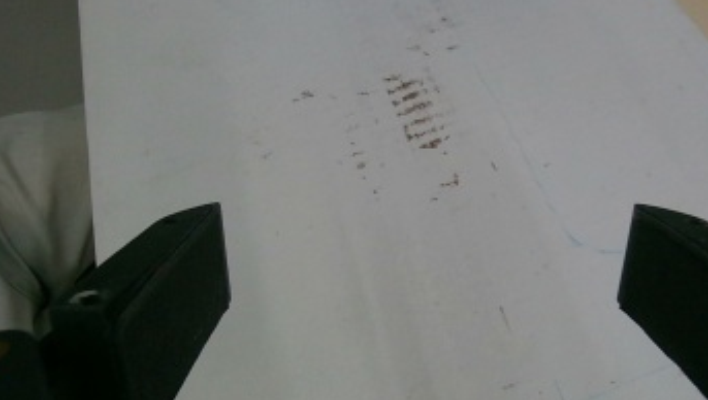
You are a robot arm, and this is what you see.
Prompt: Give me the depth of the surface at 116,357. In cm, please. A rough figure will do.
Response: 6 centimeters

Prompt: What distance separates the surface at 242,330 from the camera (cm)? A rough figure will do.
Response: 28 centimeters

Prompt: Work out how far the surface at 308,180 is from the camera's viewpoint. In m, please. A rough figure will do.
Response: 0.32 meters

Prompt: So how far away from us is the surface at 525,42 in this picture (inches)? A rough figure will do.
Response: 14 inches

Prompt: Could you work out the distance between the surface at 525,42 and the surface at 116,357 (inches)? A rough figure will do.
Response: 15 inches

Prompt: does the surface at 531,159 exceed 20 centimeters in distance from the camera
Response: Yes

